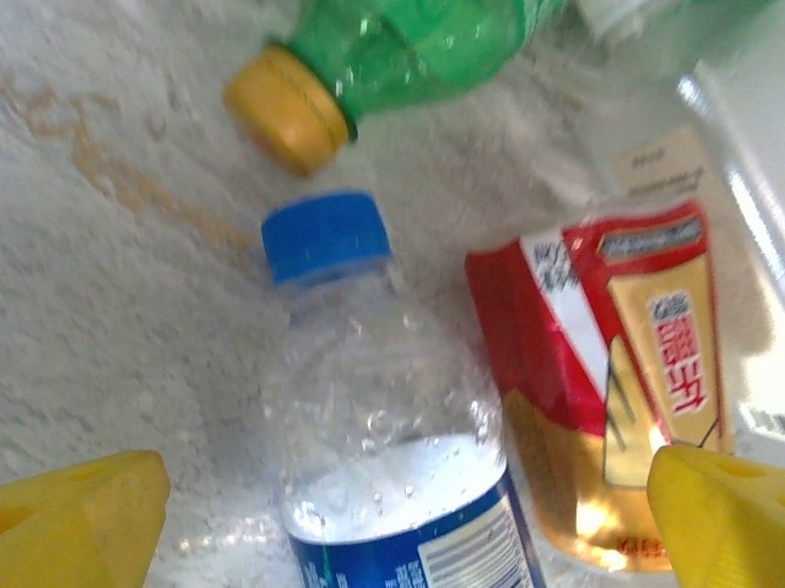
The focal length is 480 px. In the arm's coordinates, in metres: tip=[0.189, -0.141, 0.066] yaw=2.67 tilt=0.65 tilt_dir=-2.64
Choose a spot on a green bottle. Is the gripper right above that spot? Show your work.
Green bottle: at (358, 58)
Spot straight below the gripper: (400, 472)
Gap right in the image ≈ -0.004 m
Gap up in the image ≈ 0.093 m
Image right, in the arm's axes = (cos(yaw), sin(yaw)) = (cos(2.67), sin(2.67)) = (-0.891, 0.454)
Image up, in the arm's axes = (-sin(yaw), cos(yaw)) = (-0.454, -0.891)
Move = gap right * image right + gap up * image up = -0.004 * (-0.891, 0.454) + 0.093 * (-0.454, -0.891) = (-0.039, -0.085) m
Target = tip + move = (0.189, -0.141) + (-0.039, -0.085) = (0.150, -0.226) m
Length of the move = sqrt((-0.039)^2 + (-0.085)^2) = 0.094 m
Lined up (within 0.02 m)? 0.094 >= 0.02, so no
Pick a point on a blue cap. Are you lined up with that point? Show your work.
Blue cap: at (325, 232)
Spot straight below the gripper: (400, 472)
Gap right in the image ≈ -0.012 m
Gap up in the image ≈ 0.051 m
Image right, in the arm's axes = (cos(yaw), sin(yaw)) = (cos(2.67), sin(2.67)) = (-0.891, 0.454)
Image up, in the arm's axes = (-sin(yaw), cos(yaw)) = (-0.454, -0.891)
Move = gap right * image right + gap up * image up = -0.012 * (-0.891, 0.454) + 0.051 * (-0.454, -0.891) = (-0.012, -0.051) m
Target = tip + move = (0.189, -0.141) + (-0.012, -0.051) = (0.177, -0.192) m
Length of the move = sqrt((-0.012)^2 + (-0.051)^2) = 0.052 m
Lined up (within 0.02 m)? 0.052 >= 0.02, so no
